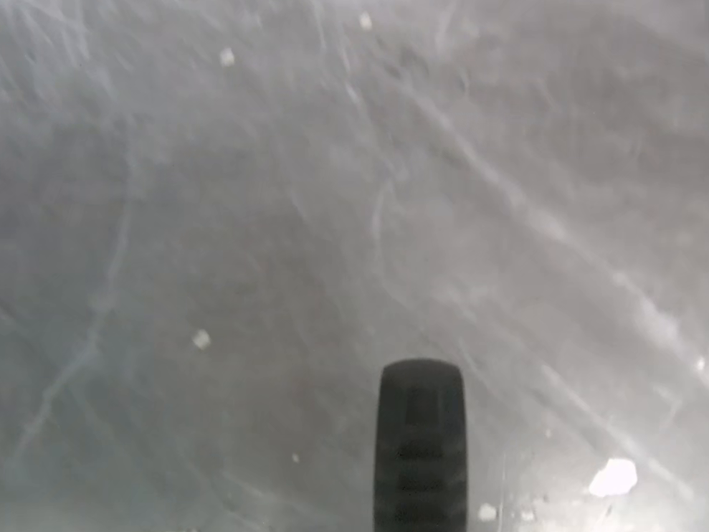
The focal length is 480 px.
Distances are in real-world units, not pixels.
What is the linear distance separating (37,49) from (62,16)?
1.1 centimetres

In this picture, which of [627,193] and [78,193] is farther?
[78,193]

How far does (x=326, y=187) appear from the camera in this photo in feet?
0.441

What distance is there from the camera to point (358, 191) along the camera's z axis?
13.3 centimetres

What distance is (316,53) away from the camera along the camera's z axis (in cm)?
13.7

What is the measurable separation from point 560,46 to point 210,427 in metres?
0.135

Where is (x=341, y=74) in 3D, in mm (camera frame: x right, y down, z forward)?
(-2, -48, 136)

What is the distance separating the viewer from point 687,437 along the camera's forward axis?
0.374ft

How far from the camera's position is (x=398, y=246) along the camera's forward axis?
0.130 meters

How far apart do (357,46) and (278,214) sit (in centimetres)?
4.8

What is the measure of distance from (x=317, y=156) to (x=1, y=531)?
0.126 meters

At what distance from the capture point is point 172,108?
0.467 feet

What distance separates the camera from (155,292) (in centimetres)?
14.0

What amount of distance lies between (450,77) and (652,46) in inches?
2.21

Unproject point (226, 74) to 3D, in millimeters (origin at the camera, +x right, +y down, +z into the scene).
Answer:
(-33, -48, 141)

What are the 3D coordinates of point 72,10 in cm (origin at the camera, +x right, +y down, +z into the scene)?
(-7.4, -6.4, 14.8)

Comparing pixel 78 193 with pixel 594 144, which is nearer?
pixel 594 144

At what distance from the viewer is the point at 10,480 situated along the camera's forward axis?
0.142 metres

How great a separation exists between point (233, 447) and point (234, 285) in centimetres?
4.1

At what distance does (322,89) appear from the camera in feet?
0.447
